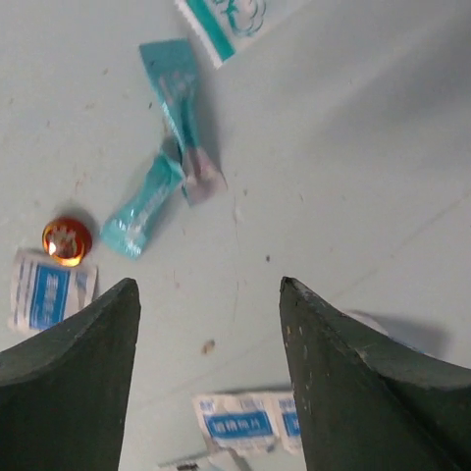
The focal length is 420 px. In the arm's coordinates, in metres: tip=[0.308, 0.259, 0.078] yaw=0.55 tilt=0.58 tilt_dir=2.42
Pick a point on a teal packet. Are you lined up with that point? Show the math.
Teal packet: pixel (168, 56)
Where the gripper would land: (234, 228)
Error right in the picture: about -0.028 m
Error up in the picture: about 0.079 m
Picture right, in the arm's axes = (cos(yaw), sin(yaw)) = (cos(0.55), sin(0.55)) = (0.853, 0.523)
Picture up, in the arm's axes = (-sin(yaw), cos(yaw)) = (-0.523, 0.853)
Move = error right * picture right + error up * picture up = -0.028 * (0.853, 0.523) + 0.079 * (-0.523, 0.853) = (-0.065, 0.053) m
Target = tip + move = (0.308, 0.259) + (-0.065, 0.053) = (0.243, 0.312) m
Distance to move = sqrt((-0.065)^2 + 0.053^2) = 0.084 m
Lined up (within 0.02 m)? 0.084 >= 0.02, so no
